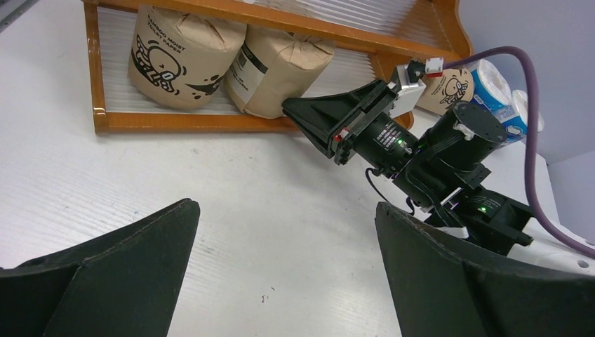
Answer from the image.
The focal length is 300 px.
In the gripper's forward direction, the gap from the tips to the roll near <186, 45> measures 6.9 inches.
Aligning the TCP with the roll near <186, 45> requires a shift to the left.
